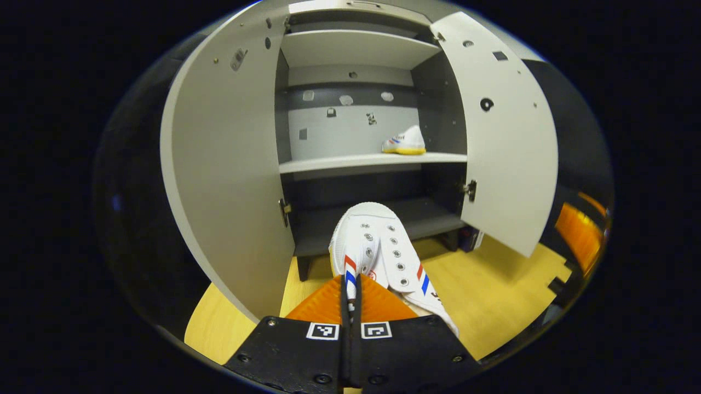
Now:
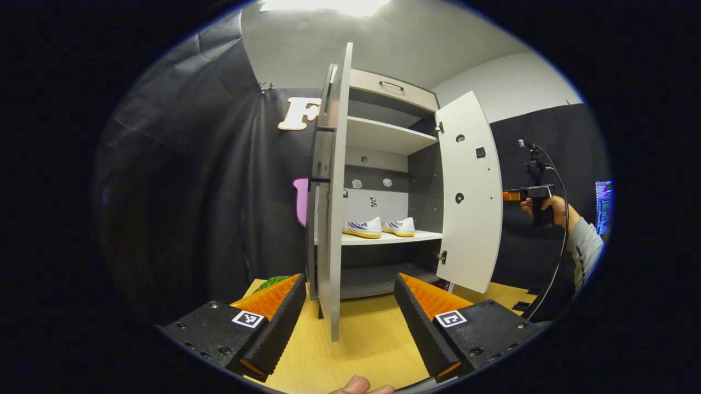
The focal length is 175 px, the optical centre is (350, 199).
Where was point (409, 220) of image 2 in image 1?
[415, 131]
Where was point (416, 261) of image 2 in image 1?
[436, 196]
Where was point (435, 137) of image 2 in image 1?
[436, 45]
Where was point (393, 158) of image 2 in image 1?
[391, 73]
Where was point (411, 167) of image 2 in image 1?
[416, 81]
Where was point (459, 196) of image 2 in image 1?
[485, 101]
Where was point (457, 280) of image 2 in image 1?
[490, 229]
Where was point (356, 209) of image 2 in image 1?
[349, 129]
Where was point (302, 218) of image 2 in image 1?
hidden
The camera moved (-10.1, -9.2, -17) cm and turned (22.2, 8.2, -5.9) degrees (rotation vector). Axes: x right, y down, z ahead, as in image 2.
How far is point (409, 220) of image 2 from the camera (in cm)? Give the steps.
In image 1: (415, 131)
Lens distortion: too large to triangulate
Estimated depth ≈ 58.4 cm
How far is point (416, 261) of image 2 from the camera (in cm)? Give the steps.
In image 1: (436, 196)
Lens distortion: too large to triangulate
Estimated depth ≈ 74.7 cm
